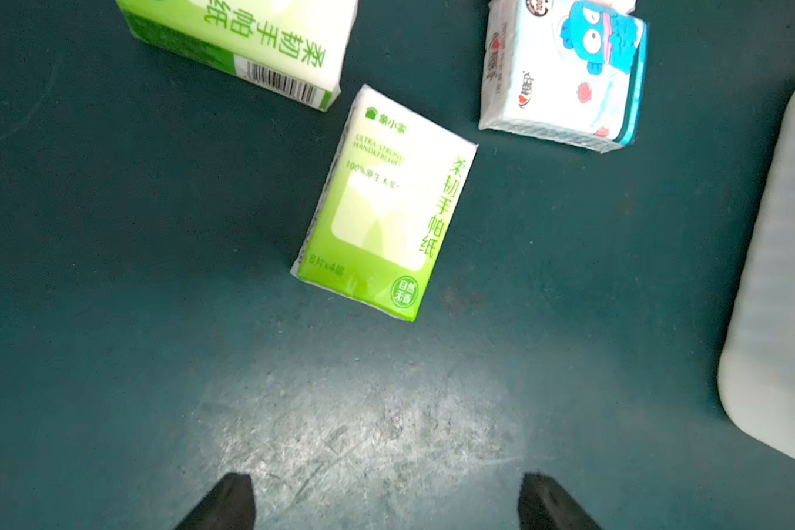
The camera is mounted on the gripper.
(1) What left/right and up/down correction puts the light blue packet seen at (562, 63) dead ahead of the jaws?
Solution: Right: 7.2 centimeters, then up: 8.8 centimeters.
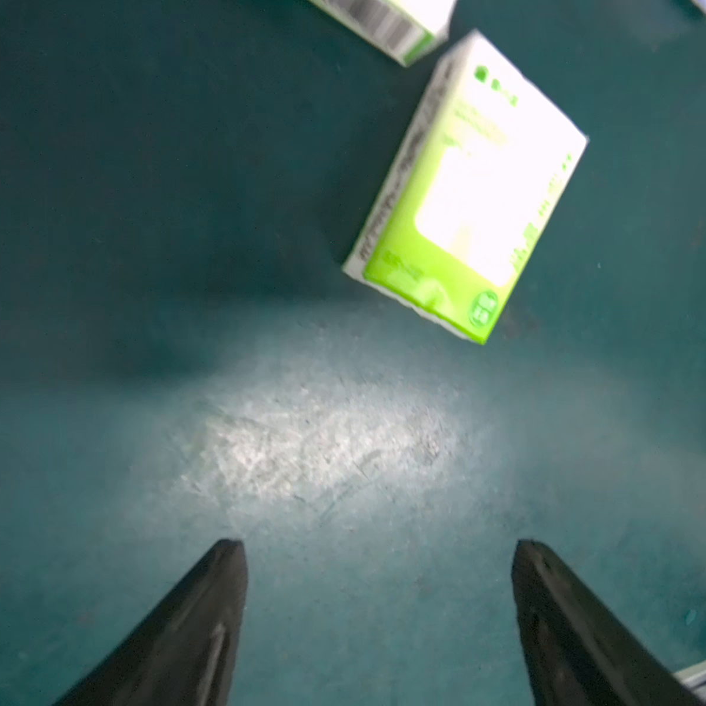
(2) What left/right and up/down correction puts the green packet dead ahead of the jaws?
Solution: Right: 2.6 centimeters, then up: 7.3 centimeters.
